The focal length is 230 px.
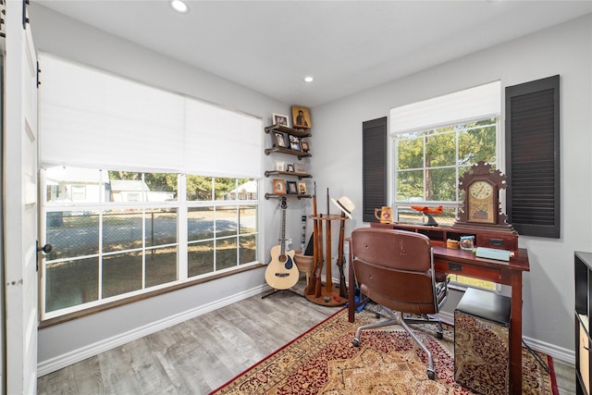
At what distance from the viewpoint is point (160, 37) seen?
1984 millimetres

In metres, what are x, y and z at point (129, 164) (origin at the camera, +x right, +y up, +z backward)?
(-1.45, 0.29, -2.03)

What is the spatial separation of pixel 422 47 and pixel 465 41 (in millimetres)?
340

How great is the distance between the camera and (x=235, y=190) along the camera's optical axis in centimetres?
290

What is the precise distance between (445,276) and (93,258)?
2943 mm

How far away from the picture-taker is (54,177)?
1749 mm

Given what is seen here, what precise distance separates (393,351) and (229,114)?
2.83m

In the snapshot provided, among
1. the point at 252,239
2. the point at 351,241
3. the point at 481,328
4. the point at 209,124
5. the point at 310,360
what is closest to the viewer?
the point at 481,328

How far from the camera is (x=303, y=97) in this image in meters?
3.18

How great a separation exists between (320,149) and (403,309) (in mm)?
2332

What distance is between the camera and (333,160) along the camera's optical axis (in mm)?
3287

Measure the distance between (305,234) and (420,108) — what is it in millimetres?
2169

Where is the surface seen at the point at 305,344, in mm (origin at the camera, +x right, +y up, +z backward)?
(80, -1218, -1943)

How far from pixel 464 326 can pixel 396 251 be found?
0.62 meters

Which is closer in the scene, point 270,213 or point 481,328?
point 481,328

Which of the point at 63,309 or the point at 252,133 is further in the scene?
the point at 252,133

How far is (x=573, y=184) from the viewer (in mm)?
1764

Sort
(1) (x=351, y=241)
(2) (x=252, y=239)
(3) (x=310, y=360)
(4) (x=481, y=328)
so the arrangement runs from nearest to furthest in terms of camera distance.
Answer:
1. (4) (x=481, y=328)
2. (3) (x=310, y=360)
3. (1) (x=351, y=241)
4. (2) (x=252, y=239)

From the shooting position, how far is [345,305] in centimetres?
261

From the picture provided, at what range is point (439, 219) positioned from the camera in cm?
246

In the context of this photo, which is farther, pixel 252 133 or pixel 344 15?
pixel 252 133

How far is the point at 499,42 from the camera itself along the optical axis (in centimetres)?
203

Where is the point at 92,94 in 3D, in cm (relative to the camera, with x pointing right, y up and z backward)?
(-161, 81, -185)
